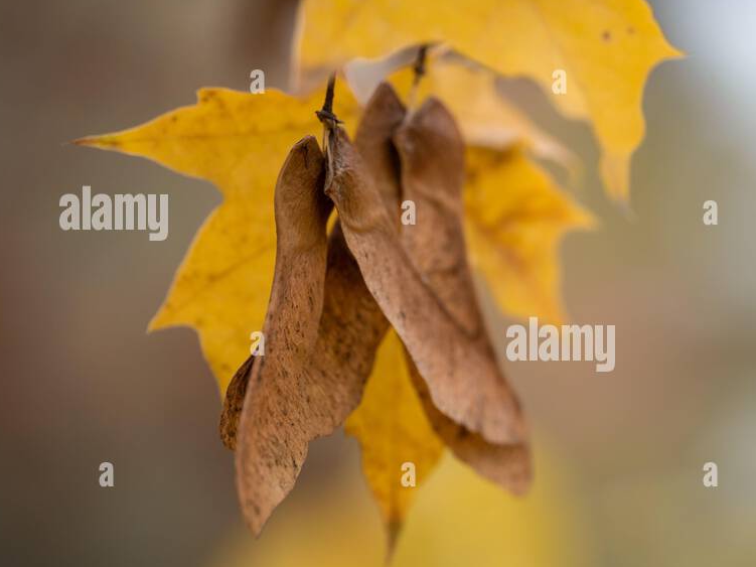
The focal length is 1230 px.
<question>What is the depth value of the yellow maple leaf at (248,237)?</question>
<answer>5.7 inches</answer>
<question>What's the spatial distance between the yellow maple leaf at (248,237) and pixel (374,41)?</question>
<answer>1.1 inches</answer>
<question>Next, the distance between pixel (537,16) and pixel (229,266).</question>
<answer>1.8 inches</answer>
